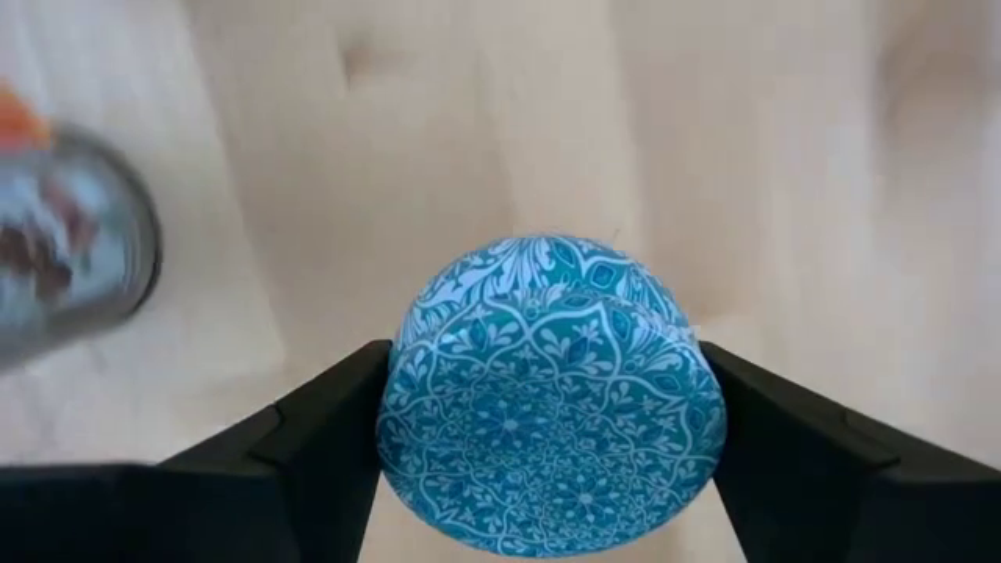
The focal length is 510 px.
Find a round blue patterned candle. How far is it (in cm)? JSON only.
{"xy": [551, 430], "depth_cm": 8.1}
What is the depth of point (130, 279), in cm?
15.9
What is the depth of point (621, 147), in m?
0.180
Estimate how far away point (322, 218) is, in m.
0.178
